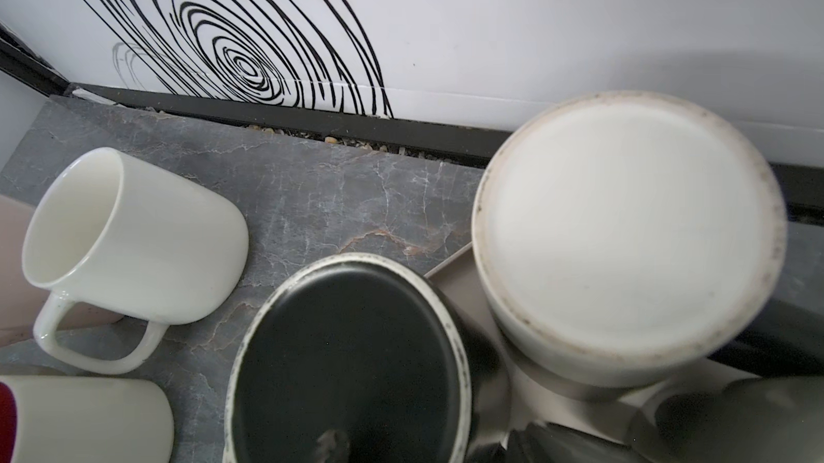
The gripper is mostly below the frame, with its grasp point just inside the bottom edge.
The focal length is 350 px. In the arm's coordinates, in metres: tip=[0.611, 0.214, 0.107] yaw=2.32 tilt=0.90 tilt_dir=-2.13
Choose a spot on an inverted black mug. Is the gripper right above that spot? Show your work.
Inverted black mug: pixel (344, 362)
Where the gripper would land: (423, 448)
Gap right in the image ≈ -0.021 m
Gap up in the image ≈ 0.021 m
Image right, in the arm's axes = (cos(yaw), sin(yaw)) = (cos(2.32), sin(2.32)) = (-0.681, 0.732)
Image up, in the arm's axes = (-sin(yaw), cos(yaw)) = (-0.732, -0.681)
Move = gap right × image right + gap up × image up = -0.021 × (-0.681, 0.732) + 0.021 × (-0.732, -0.681) = (-0.001, -0.030) m
Goal = tip + move = (0.611, 0.214) + (-0.001, -0.030) = (0.610, 0.184) m
Distance to move = √((-0.001)² + (-0.030)²) = 0.030 m
Lined up (within 0.02 m)? 0.030 ≥ 0.02, so no
